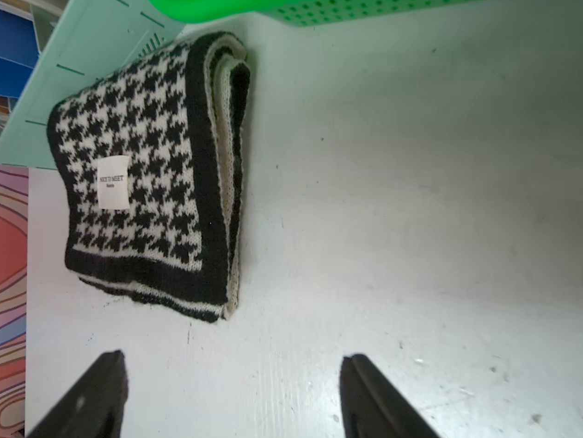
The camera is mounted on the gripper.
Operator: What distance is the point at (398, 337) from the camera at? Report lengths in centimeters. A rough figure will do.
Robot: It's about 19 cm away.
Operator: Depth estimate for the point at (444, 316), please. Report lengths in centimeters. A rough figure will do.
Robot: About 18 cm from the camera.
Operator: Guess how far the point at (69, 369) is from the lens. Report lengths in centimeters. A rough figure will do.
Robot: Looks like 37 cm.
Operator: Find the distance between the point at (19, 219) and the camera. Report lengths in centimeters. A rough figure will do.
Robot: The camera is 47 cm from the point at (19, 219).
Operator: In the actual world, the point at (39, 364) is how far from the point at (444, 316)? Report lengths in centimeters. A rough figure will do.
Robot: The distance is about 53 cm.
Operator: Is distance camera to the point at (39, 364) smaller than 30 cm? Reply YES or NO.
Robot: NO.
